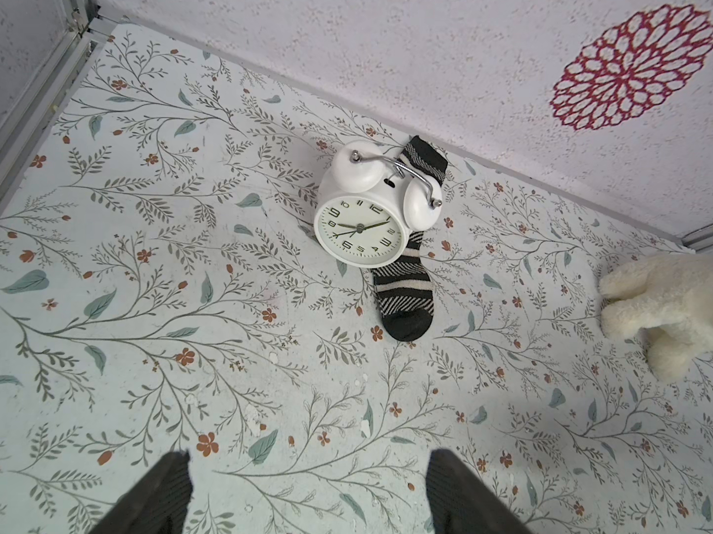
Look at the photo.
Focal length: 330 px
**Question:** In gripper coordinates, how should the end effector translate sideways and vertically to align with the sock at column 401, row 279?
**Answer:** 103 mm to the right, then 95 mm down.

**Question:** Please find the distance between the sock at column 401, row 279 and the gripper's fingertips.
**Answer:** Roughly 333 mm.

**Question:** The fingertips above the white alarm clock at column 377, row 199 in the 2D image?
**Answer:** No.

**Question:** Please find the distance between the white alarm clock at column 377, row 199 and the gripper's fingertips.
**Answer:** Roughly 252 mm.

